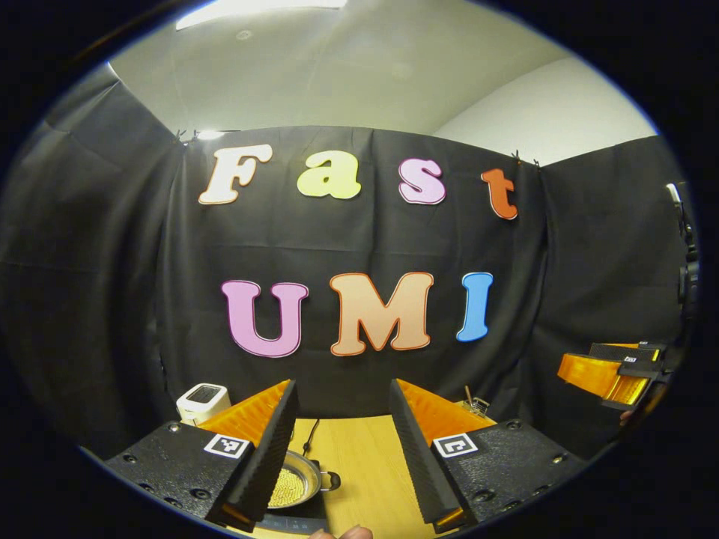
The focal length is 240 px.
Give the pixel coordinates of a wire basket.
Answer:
[475, 405]

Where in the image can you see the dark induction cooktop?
(295,518)

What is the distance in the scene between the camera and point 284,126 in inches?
35.53

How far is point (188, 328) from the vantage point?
680mm

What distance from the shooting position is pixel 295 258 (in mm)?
766

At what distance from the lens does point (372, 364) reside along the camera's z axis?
29.92 inches

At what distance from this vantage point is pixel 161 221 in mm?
733

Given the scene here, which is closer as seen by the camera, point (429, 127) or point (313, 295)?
point (313, 295)

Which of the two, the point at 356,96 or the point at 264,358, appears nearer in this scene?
the point at 264,358

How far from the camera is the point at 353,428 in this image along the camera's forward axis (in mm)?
661

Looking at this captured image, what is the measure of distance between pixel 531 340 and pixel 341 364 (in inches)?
32.24

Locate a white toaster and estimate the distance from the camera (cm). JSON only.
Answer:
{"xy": [203, 401], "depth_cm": 49.3}

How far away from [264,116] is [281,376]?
279.2 cm

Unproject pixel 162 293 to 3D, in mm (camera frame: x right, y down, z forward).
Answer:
(-745, 100, 681)

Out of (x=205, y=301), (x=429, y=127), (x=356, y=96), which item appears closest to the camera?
(x=205, y=301)

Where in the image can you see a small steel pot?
(293, 485)

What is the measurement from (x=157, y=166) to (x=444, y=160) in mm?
1260

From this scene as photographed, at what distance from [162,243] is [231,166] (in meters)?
0.471

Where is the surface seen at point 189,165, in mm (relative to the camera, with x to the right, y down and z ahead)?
(-786, -563, 810)

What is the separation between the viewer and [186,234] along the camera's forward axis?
741 millimetres

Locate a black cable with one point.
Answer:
(307, 443)

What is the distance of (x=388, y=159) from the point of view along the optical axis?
863mm
